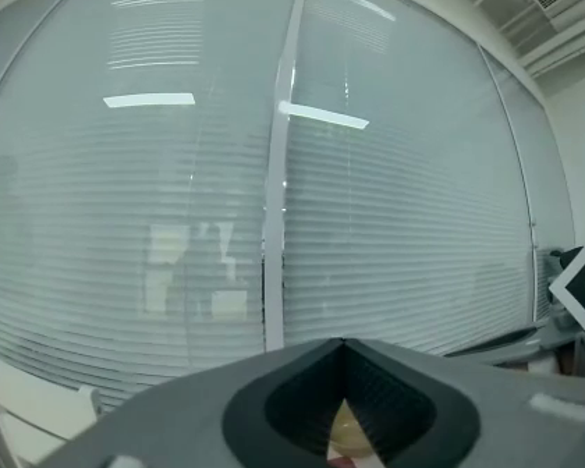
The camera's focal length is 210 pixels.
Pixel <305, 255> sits 41 cm from the camera.
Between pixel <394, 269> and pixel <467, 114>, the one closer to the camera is pixel <394, 269>.
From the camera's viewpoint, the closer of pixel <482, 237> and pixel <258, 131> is pixel <258, 131>.
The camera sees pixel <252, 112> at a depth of 42 cm.
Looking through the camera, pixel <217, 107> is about 41 cm away.
